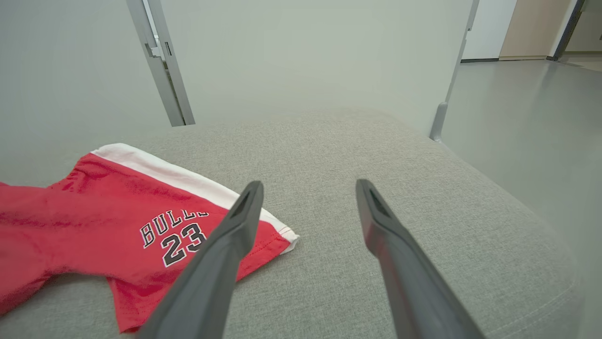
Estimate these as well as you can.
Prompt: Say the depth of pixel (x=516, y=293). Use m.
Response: Somewhere near 0.194m.

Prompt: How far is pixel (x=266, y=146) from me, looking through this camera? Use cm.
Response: It's 37.5cm away.

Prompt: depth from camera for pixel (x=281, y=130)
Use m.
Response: About 0.428m from the camera.

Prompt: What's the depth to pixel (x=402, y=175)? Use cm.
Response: Pixel (x=402, y=175) sits about 31.0cm away.

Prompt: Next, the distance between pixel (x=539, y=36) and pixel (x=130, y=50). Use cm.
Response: Approximately 473.9cm.

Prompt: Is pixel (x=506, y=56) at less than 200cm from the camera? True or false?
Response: false

